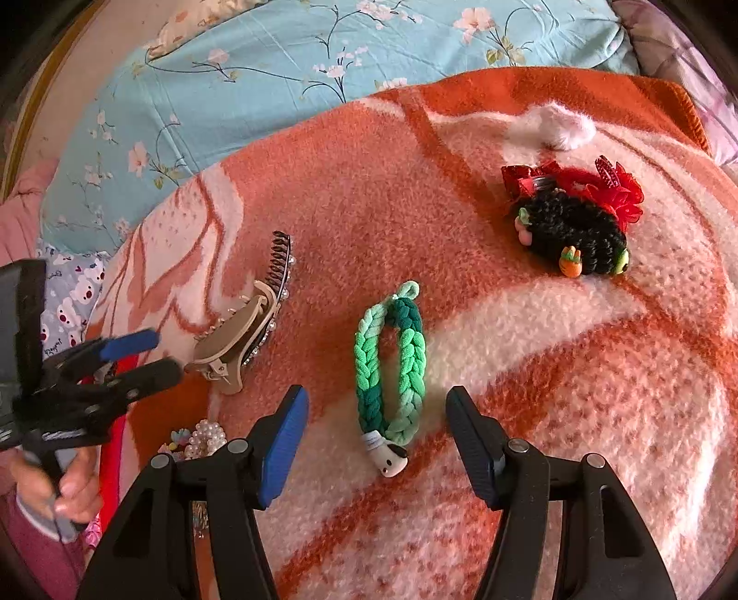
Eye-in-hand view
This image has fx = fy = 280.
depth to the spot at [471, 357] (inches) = 5.0
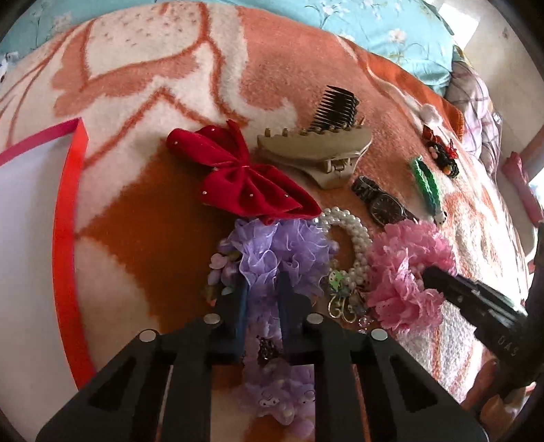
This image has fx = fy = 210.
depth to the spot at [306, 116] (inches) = 8.8
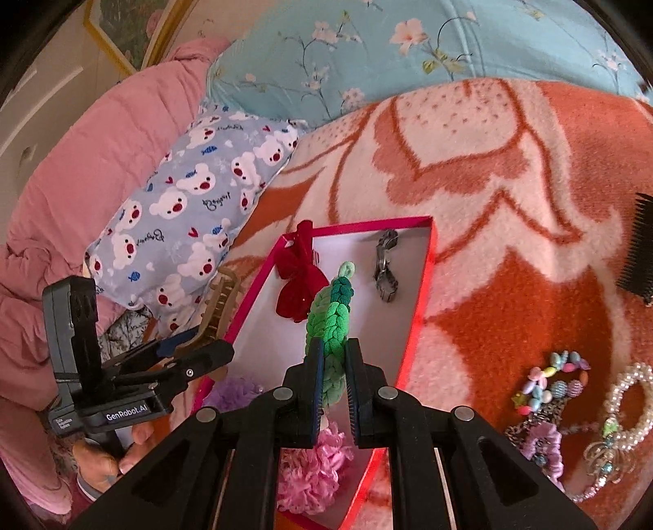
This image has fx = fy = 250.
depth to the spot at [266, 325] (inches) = 11.4
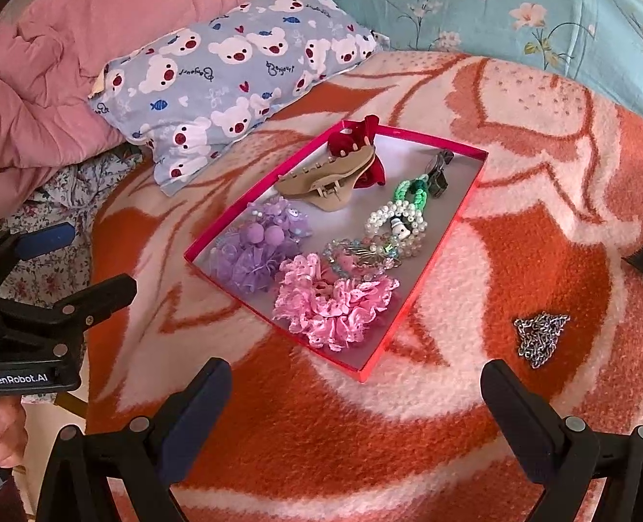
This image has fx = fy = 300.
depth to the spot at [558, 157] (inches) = 11.3
